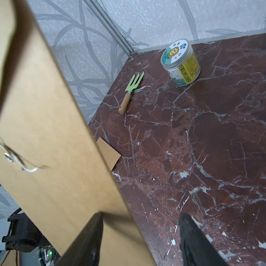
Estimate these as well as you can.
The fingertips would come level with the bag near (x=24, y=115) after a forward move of 1.2 cm.
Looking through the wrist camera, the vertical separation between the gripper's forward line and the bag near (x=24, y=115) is 6.1 cm up.
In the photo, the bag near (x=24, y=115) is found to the left of the gripper.
